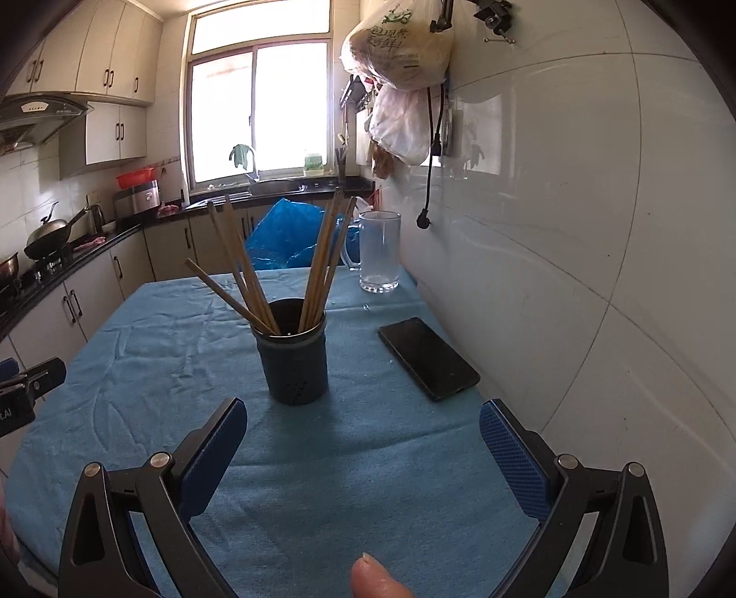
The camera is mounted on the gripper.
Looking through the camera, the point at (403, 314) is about 482 mm away.
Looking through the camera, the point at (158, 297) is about 534 mm away.
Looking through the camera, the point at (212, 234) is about 1407 mm away.
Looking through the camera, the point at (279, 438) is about 268 mm away.
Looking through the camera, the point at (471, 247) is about 535 mm away.
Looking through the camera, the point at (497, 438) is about 88 mm away.
